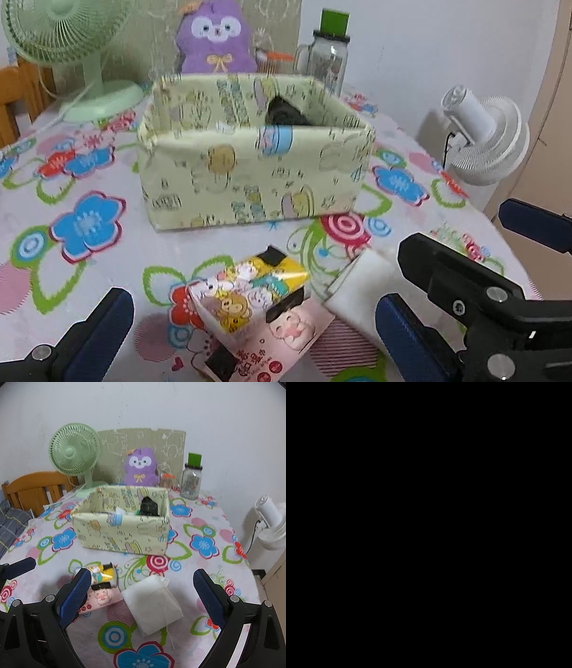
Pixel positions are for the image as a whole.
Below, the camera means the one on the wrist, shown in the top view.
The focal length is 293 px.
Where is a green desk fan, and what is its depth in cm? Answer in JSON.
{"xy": [73, 17], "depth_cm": 28.5}
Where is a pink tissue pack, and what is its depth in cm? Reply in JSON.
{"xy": [274, 351], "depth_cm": 17.6}
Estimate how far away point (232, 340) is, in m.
0.16
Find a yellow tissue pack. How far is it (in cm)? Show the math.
Pixel: (249, 293)
Endpoints: (201, 320), (305, 270)
Size in the image = √((305 − 201)² + (320 − 270)²) = 115 px
Physical size ≈ 7.8 cm
Depth = focal length × physical size / size in the image = 293 × 7.8 / 115 = 19.9 cm
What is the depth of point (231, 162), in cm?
21.5
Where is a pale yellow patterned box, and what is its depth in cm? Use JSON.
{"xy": [249, 164], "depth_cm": 22.0}
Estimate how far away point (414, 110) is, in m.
0.74
